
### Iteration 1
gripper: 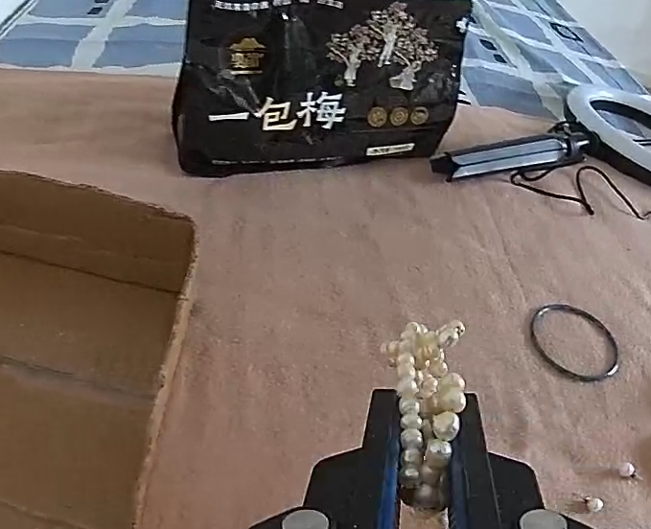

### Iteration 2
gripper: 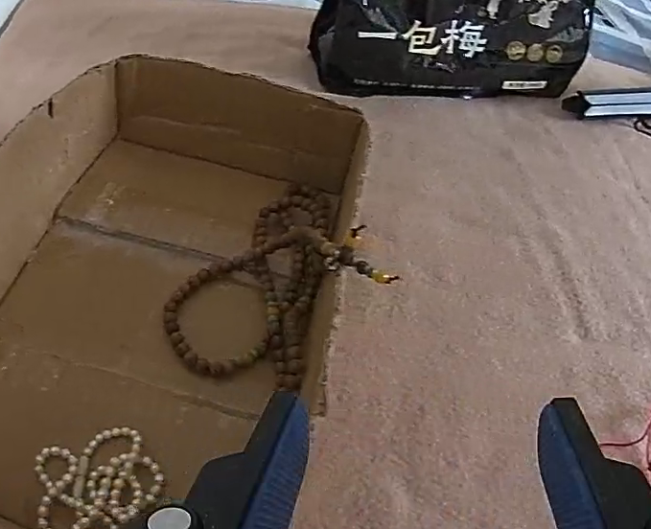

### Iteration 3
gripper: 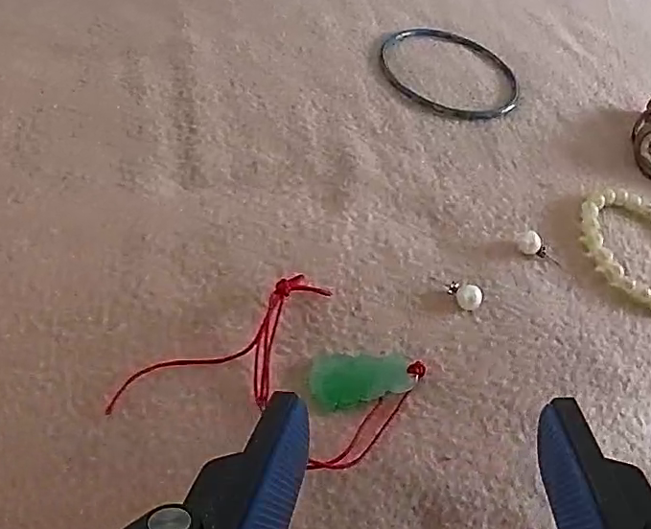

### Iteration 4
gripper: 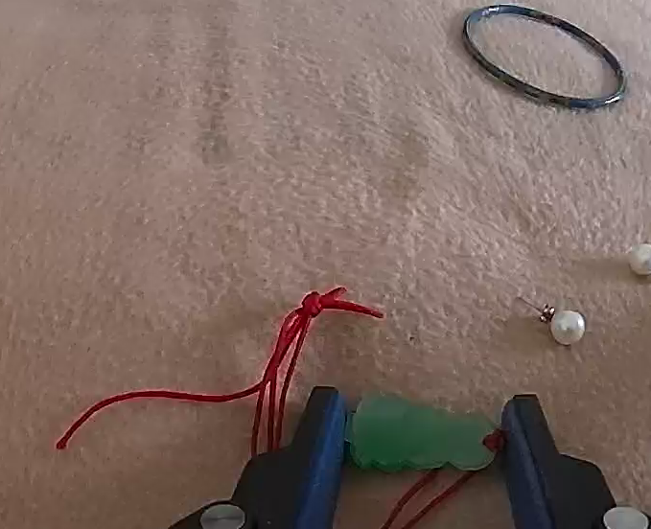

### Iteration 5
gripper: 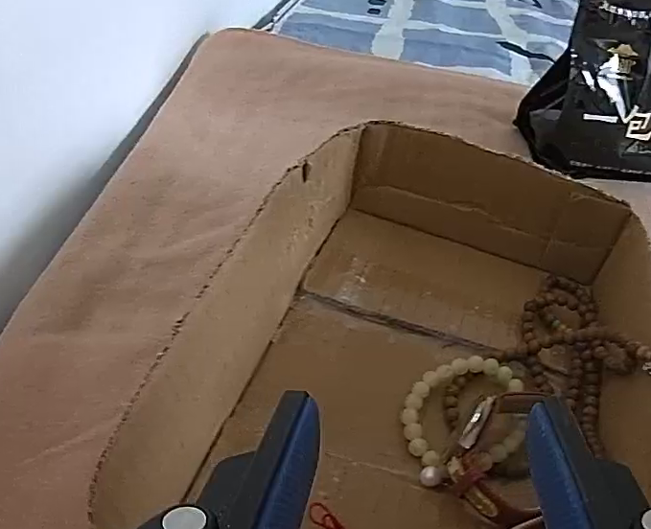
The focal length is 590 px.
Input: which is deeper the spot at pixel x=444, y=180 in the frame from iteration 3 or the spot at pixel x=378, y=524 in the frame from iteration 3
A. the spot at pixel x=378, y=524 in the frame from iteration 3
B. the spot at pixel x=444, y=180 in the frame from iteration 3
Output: B.
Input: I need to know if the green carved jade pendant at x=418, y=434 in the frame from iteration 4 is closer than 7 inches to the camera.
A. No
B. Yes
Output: B.
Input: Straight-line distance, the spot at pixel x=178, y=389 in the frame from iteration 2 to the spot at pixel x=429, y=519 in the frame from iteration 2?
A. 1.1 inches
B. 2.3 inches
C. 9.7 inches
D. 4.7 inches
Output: D.
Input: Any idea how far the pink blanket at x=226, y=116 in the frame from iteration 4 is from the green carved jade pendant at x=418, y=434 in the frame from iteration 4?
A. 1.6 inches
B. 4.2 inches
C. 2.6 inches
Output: B.
